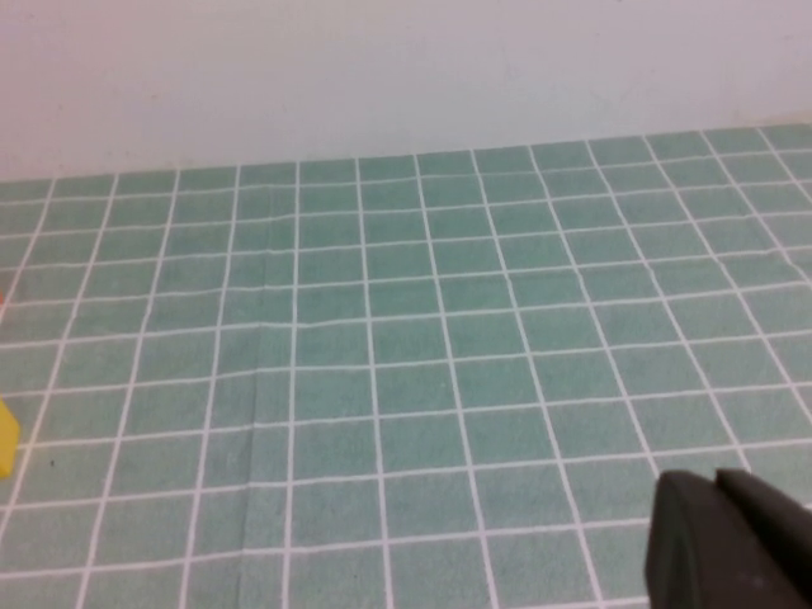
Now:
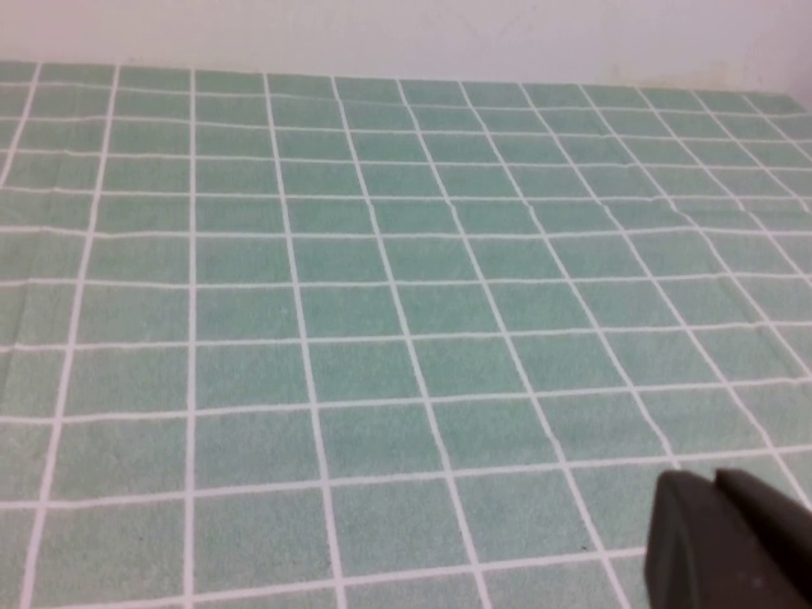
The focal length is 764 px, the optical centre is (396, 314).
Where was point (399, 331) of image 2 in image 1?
[535, 399]
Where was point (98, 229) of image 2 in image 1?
[299, 320]
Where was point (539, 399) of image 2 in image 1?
[655, 458]
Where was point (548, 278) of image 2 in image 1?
[666, 341]
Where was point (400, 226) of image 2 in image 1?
[534, 298]
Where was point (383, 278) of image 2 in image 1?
[521, 350]
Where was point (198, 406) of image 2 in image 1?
[385, 470]
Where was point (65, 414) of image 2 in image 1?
[294, 478]
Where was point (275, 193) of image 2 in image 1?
[430, 274]
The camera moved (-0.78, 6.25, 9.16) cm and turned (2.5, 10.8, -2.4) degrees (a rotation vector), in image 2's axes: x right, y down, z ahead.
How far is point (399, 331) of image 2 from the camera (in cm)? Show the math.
Same point in image 1: (535, 399)
Lens distortion: small
Without the rotation = (535, 399) rotated by (-2.5, -10.8, 2.4) degrees = (386, 434)
Shift in y = 434 - 331 = 103 px
Pixels from centre = 434 - 314 = 120 px
Depth = (focal length · move down - pixels from centre · move ahead) / shift = (764 · 6.25 - 120 · 9.16) / 103 = (4775 - 1099.2) / 103 = 3675.8 / 103 = 35.7 cm
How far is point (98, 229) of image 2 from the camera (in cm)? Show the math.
Same point in image 1: (299, 320)
Lens distortion: small
Without the rotation = (299, 320) rotated by (-2.5, -10.8, 2.4) degrees = (146, 347)
Shift in y = 347 - 229 = 118 px
Pixels from centre = 347 - 314 = 33 px
Depth = (focal length · move down - pixels from centre · move ahead) / shift = (764 · 6.25 - 33 · 9.16) / 118 = (4775 - 302.28) / 118 = 4472.72 / 118 = 37.9 cm
